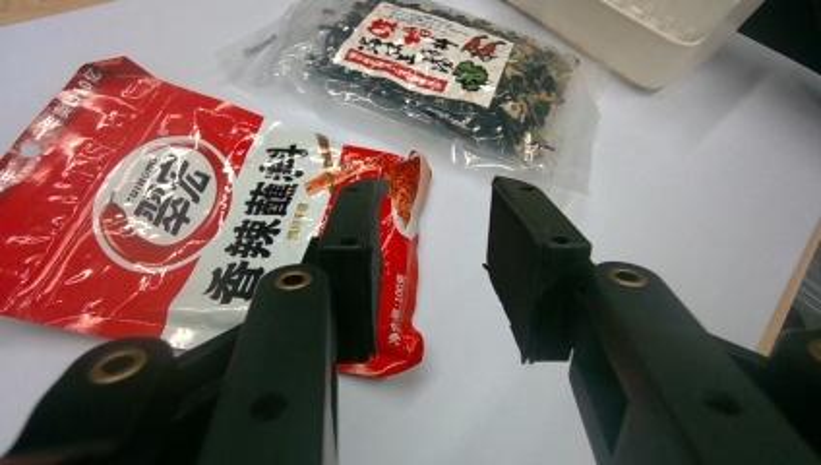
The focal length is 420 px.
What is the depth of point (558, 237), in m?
0.08
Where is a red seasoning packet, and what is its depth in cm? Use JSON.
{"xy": [169, 192], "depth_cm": 22.9}
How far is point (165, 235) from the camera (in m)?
0.22
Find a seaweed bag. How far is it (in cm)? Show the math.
Location: (411, 61)
Edges: (278, 20), (591, 134)
Apparent span = √((591 - 278)² + (134 - 20)²) = 333 px
Physical span ≈ 27.0 cm
Distance = focal length × physical span / apparent span = 420 × 27.0 / 333 = 34.1 cm
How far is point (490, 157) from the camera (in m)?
0.28
